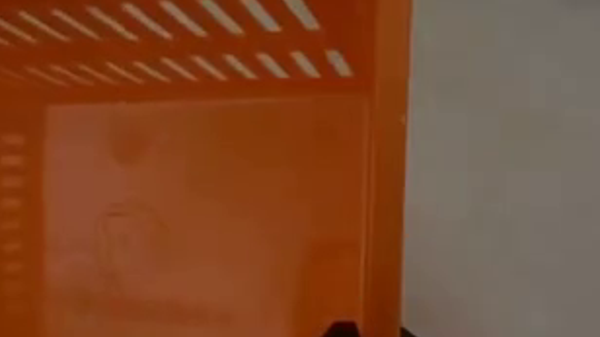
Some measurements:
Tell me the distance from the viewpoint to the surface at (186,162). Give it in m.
Estimated at 0.184 meters.
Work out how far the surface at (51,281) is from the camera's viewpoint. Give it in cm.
It's about 19.3 centimeters away.
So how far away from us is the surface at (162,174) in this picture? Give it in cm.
The camera is 18.6 centimeters from the surface at (162,174).
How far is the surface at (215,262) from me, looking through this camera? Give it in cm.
I'd say 17.9 centimeters.
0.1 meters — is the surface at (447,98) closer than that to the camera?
No.
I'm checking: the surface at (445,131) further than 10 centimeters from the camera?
Yes.
